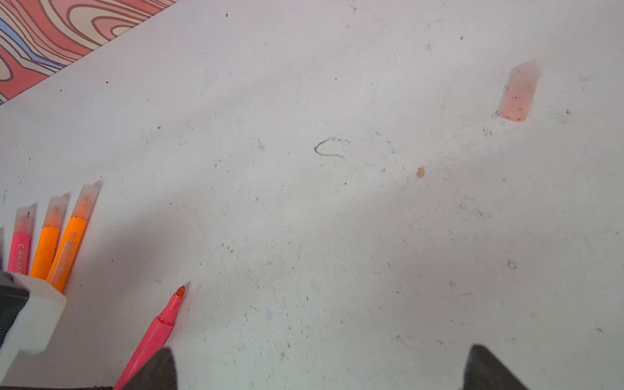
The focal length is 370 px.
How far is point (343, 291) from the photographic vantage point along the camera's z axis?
245mm

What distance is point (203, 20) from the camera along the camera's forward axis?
0.454 metres

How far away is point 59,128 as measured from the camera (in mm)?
486

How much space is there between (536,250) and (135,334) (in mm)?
288

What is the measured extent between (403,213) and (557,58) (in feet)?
0.489

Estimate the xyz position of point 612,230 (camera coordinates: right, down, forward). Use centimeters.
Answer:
(16.1, 1.7, 19.8)

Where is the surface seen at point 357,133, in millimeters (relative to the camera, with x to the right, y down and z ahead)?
(36, -47, 289)

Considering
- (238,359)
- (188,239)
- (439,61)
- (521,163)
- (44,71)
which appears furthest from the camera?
(44,71)

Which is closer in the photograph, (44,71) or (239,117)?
(239,117)

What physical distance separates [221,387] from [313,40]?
0.288 m

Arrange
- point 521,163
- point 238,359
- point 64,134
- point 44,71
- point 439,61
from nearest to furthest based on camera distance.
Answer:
point 521,163 < point 238,359 < point 439,61 < point 64,134 < point 44,71

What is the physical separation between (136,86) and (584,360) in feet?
1.594

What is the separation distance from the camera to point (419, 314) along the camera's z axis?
22.1 centimetres

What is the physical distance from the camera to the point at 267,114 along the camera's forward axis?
1.108ft

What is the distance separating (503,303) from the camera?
20.6 centimetres

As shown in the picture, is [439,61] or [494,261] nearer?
[494,261]

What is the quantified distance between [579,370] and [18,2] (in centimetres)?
72.8

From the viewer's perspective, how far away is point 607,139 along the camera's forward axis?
215 mm

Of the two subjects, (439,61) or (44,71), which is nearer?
(439,61)

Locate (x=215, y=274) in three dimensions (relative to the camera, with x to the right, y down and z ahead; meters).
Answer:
(-0.075, 0.056, 0.291)

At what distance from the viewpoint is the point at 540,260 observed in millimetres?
206

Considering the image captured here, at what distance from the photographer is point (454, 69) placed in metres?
0.275

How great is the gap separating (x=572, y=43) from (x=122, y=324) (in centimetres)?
39.3
